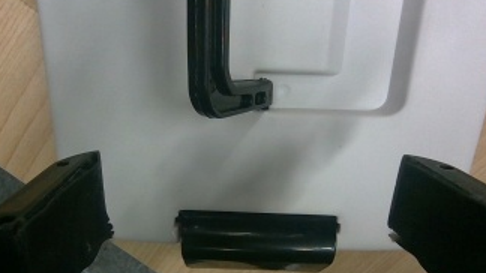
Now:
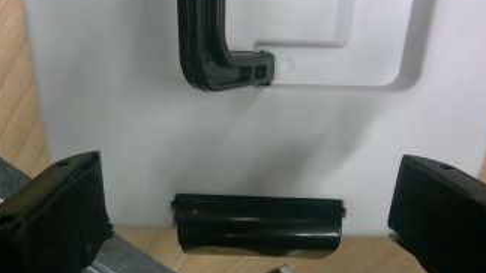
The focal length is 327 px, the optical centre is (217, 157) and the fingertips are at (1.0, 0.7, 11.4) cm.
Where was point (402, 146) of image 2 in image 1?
[392, 165]
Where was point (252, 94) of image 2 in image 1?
[252, 118]
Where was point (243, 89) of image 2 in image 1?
[244, 114]
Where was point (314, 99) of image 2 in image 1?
[309, 122]
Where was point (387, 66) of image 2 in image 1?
[376, 92]
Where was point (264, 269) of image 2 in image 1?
out of view
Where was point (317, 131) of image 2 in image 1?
[312, 151]
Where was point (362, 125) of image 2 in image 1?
[354, 145]
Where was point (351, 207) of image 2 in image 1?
[345, 223]
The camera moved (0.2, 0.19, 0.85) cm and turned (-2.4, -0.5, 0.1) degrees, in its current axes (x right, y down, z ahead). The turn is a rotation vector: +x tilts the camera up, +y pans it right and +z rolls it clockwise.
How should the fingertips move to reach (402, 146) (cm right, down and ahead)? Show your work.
In image 1: (392, 165)
Lens distortion: small
Without the rotation = (392, 165) rotated by (2.4, 0.5, -0.1) degrees = (396, 151)
Disparity in x = 396 - 402 = -6 px, too small to triangulate
Depth ≈ 12.3 cm
Right of the camera = (x - centre x) · depth / focal length = (402 - 217) · 12.3 / 327 = 7.0 cm
Down from the camera = (y - centre y) · depth / focal length = (146 - 157) · 12.3 / 327 = -0.4 cm
Offset = (right, down, depth) - fingertips = (7.0, -0.4, 12.3) - (1.0, 0.7, 11.4) = (6.0, -1.1, 0.9) cm
Between the fingers? no
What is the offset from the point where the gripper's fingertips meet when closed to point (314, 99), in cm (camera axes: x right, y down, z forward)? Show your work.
In image 1: (309, 122)
Lens distortion: small
Without the rotation = (309, 122) rotated by (2.4, 0.5, -0.1) degrees = (313, 108)
Disparity in y = 108 - 99 = 9 px, too small to triangulate
Depth ≈ 12.0 cm
Right of the camera = (x - centre x) · depth / focal length = (314 - 217) · 12.0 / 327 = 3.6 cm
Down from the camera = (y - centre y) · depth / focal length = (99 - 157) · 12.0 / 327 = -2.1 cm
Offset = (right, down, depth) - fingertips = (3.6, -2.1, 12.0) - (1.0, 0.7, 11.4) = (2.6, -2.8, 0.6) cm
Between the fingers? no
